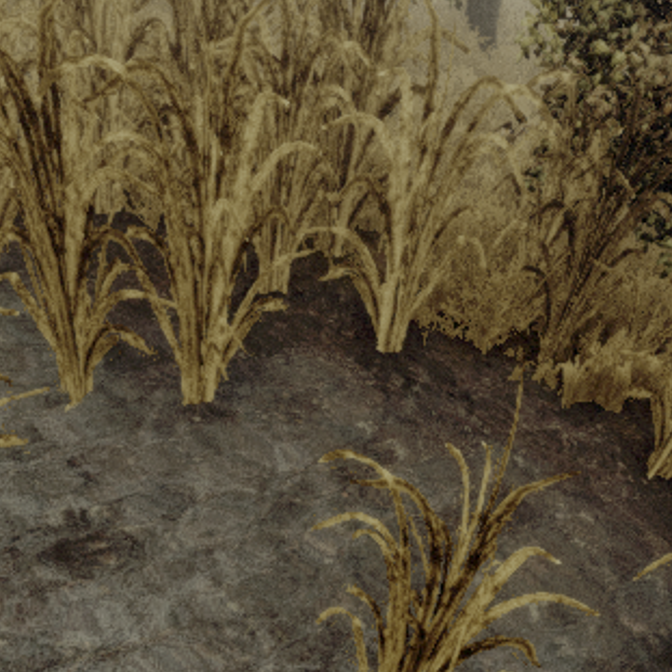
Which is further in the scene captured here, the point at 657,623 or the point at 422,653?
the point at 657,623

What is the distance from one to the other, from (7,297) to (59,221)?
1241 millimetres

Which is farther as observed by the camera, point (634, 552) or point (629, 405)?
point (629, 405)

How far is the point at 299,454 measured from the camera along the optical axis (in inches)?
126

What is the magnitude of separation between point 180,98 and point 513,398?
7.23 feet

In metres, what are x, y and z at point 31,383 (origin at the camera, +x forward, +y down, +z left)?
(3.36, 0.25, 1.30)

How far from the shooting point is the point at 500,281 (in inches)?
153

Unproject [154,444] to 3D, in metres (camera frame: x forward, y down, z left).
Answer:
(3.14, 0.49, 0.75)

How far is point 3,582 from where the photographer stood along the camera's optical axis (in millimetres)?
2484

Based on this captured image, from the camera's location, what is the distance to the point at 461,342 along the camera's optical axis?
419 cm

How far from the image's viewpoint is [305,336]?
399cm

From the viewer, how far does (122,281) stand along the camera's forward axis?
164 inches

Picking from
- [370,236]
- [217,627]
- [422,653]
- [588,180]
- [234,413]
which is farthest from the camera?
[370,236]

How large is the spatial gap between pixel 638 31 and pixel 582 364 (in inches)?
68.8

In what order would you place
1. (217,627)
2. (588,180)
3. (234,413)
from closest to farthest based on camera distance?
(217,627)
(234,413)
(588,180)

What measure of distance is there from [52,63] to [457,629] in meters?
2.20

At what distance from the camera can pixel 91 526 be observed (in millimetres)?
2726

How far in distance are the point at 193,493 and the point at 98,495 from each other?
1.14 ft

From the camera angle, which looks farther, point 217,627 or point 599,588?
point 599,588

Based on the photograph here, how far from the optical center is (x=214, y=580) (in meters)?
2.58

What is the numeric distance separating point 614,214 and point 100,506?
2885mm

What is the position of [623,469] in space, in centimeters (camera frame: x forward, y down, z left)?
(341, 71, -153)

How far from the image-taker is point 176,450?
10.2ft
